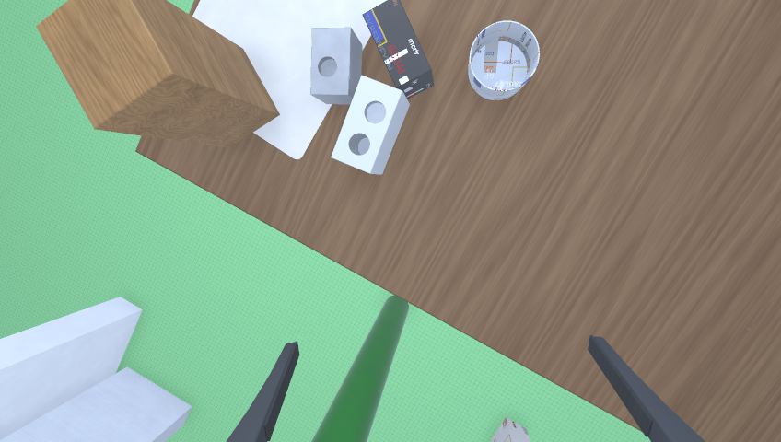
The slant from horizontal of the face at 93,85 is 0°.
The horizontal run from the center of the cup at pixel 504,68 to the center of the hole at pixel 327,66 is 18.3 cm.
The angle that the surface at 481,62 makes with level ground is 0°.
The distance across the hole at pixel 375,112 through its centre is 2.3 cm.
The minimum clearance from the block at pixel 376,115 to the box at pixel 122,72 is 10.1 cm.
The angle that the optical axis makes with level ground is 80°.
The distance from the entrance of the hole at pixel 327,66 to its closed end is 0.9 cm.
